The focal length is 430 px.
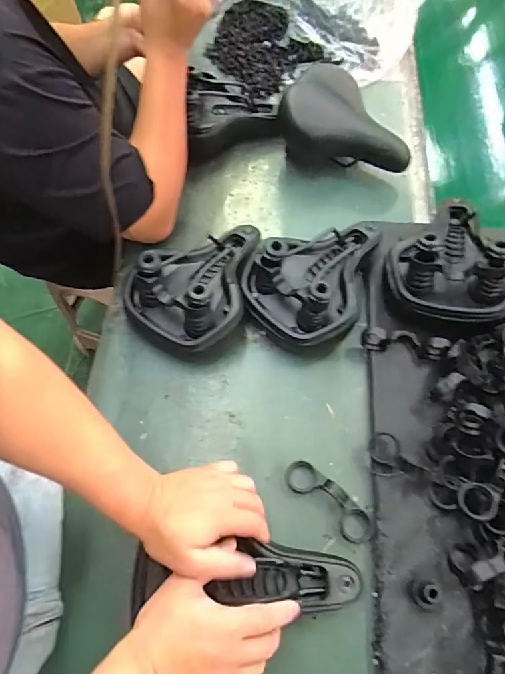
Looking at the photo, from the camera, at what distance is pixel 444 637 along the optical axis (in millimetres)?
489

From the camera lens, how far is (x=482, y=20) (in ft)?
5.930

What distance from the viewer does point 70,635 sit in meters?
0.518

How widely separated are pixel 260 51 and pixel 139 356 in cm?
77.6

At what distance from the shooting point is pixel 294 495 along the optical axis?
56.7cm

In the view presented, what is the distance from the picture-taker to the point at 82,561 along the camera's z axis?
556 millimetres

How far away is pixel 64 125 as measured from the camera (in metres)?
0.538

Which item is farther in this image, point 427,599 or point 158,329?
point 158,329

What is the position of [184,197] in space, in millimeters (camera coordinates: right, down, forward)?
(-126, -256, 798)

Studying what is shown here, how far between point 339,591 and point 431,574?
11.6cm

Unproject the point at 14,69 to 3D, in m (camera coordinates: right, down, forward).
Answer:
(-0.267, -0.300, 0.486)

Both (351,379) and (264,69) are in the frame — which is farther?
(264,69)

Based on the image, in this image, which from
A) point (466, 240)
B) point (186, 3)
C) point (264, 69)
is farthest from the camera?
point (264, 69)

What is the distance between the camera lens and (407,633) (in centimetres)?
48.8

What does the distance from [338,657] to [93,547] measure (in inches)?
12.71

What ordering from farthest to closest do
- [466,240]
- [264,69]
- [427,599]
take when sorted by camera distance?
[264,69] → [466,240] → [427,599]

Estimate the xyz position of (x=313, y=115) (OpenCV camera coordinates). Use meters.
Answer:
(0.107, -0.390, 0.761)

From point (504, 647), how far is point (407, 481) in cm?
18.7

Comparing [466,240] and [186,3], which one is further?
[466,240]

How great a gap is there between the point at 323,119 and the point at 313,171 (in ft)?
0.350

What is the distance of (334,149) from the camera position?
802 millimetres

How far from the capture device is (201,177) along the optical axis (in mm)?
820

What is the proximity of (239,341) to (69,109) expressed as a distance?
1.243ft
